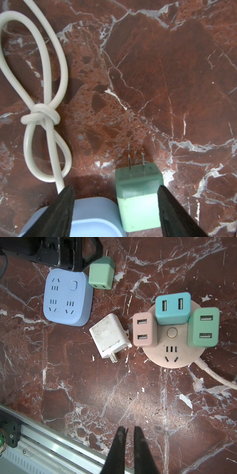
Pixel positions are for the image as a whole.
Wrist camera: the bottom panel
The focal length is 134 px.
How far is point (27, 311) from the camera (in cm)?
33.3
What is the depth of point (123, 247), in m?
0.250
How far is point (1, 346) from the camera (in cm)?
36.8
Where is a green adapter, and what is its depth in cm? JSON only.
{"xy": [203, 327], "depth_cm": 14.9}
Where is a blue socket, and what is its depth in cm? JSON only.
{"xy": [67, 298], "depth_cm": 25.6}
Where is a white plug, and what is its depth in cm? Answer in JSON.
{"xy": [110, 338], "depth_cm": 23.1}
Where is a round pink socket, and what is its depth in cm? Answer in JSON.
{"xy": [172, 358], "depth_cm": 20.4}
